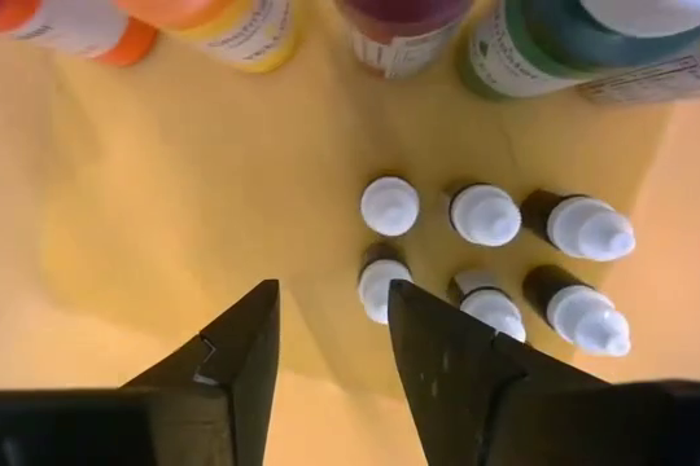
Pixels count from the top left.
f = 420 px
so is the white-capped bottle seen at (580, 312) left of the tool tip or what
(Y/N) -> N
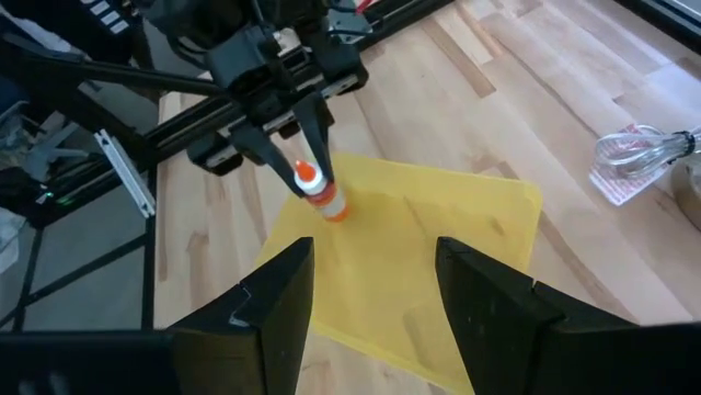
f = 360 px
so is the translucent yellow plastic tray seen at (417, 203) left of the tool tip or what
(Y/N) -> N
